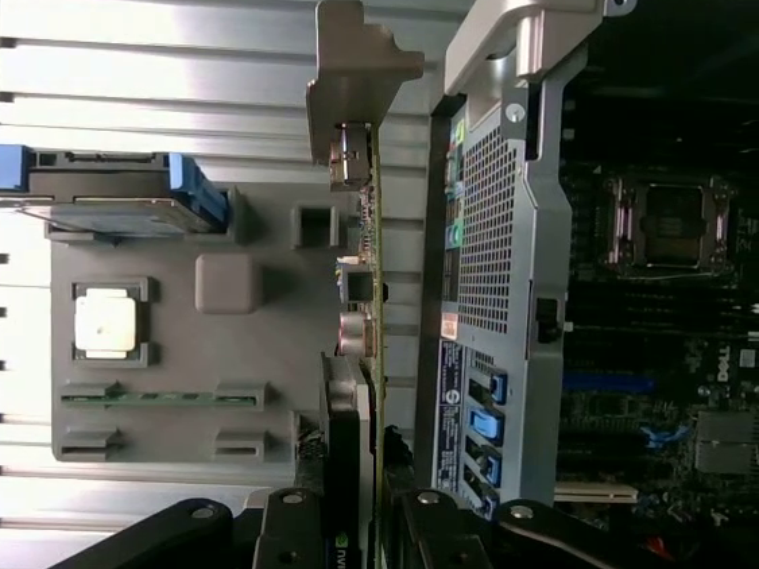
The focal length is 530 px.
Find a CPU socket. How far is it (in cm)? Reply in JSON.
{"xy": [668, 221], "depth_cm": 38.4}
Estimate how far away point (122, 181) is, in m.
0.240
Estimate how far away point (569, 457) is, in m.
0.390
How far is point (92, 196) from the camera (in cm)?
24.1
